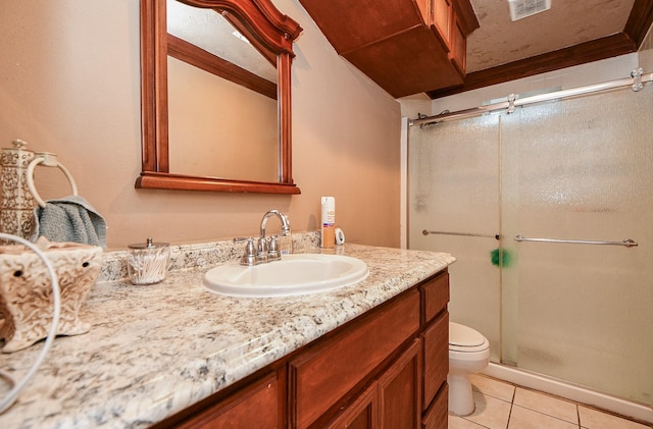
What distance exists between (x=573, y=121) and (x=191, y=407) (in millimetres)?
2203

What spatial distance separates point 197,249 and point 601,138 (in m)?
2.12

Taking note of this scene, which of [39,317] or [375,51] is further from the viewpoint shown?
[375,51]

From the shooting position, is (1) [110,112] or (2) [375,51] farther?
(2) [375,51]

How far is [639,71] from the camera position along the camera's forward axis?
4.72 feet

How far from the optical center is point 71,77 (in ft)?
2.19

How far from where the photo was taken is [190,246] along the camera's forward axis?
2.77 ft

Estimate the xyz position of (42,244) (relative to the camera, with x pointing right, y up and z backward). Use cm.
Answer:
(-41, -4, -41)

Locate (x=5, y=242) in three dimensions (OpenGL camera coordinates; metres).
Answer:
(-0.54, -0.05, -0.48)

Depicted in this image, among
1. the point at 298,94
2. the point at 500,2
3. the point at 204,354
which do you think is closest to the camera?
the point at 204,354

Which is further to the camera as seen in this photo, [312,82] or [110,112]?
[312,82]

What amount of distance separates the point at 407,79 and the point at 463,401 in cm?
184

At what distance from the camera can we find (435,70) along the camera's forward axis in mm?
1659

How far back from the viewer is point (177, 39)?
2.79 ft

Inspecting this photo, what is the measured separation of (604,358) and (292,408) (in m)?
2.00

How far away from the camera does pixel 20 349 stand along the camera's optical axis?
0.35 m

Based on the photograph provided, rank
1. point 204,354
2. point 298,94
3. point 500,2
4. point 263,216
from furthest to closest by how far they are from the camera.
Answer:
point 500,2 > point 298,94 > point 263,216 > point 204,354

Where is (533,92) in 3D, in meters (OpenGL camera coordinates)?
(1.53, 0.91, -2.11)

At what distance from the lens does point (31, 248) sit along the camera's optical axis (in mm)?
330

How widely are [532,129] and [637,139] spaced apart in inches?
18.3

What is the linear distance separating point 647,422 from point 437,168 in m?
1.71

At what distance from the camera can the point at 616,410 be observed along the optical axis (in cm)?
147

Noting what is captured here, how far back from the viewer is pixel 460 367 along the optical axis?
139 centimetres
